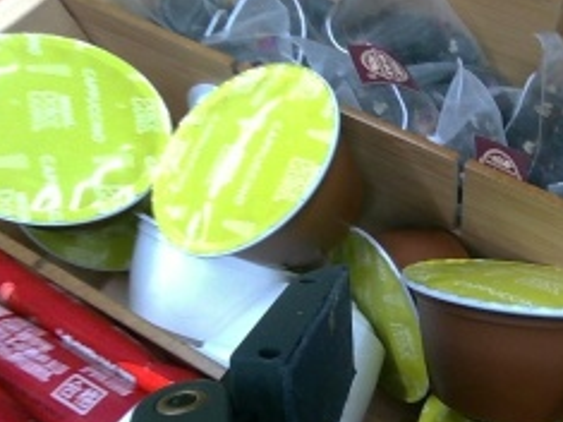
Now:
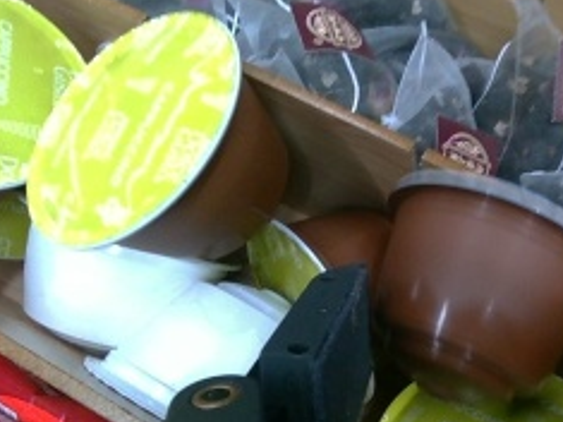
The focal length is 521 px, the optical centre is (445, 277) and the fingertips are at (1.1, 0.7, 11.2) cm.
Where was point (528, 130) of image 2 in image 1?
[553, 147]
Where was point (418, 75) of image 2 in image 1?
[456, 103]
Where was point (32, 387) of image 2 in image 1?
[147, 356]
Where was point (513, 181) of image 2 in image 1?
[543, 190]
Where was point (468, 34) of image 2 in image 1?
[497, 68]
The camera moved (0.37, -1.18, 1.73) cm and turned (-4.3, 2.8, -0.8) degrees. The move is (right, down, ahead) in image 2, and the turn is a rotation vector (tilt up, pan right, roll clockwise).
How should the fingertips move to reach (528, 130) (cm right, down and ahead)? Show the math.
Same point in image 1: (553, 147)
Lens distortion: small
Corrected for the turn = (553, 147) rotated by (4.3, -2.8, 0.8) degrees = (531, 107)
Parallax in y = 107 - 130 = -23 px
Pixels from centre = 107 - 277 = -170 px
Depth = (focal length * move down - pixels from centre * move ahead) / parallax = (521 * (-1.18) - (-170) * 1.73) / (-23) = (-614.78 - (-294.1)) / (-23) = -320.68 / (-23) = 13.9 cm
Right of the camera = (x - centre x) * depth / focal length = (528 - 445) * 13.9 / 521 = 2.2 cm
Down from the camera = (y - centre y) * depth / focal length = (130 - 277) * 13.9 / 521 = -3.9 cm
Offset = (right, down, depth) - fingertips = (2.2, -3.9, 13.9) - (1.1, 0.7, 11.2) = (1.1, -4.6, 2.7) cm
If I closed now, would that point be between the fingertips? no
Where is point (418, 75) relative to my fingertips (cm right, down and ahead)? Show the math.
Same point in image 1: (456, 103)
Lens distortion: small
Corrected for the turn = (456, 103) rotated by (4.3, -2.8, 0.8) degrees = (433, 58)
Parallax in y = 58 - 75 = -17 px
Pixels from centre = 58 - 277 = -219 px
Depth = (focal length * move down - pixels from centre * move ahead) / parallax = (521 * (-1.18) - (-219) * 1.73) / (-17) = (-614.78 - (-378.87)) / (-17) = -235.91 / (-17) = 13.9 cm
Right of the camera = (x - centre x) * depth / focal length = (418 - 445) * 13.9 / 521 = -0.7 cm
Down from the camera = (y - centre y) * depth / focal length = (75 - 277) * 13.9 / 521 = -5.4 cm
Offset = (right, down, depth) - fingertips = (-0.7, -5.4, 13.9) - (1.1, 0.7, 11.2) = (-1.8, -6.1, 2.7) cm
If I closed now, would that point be between the fingertips? no
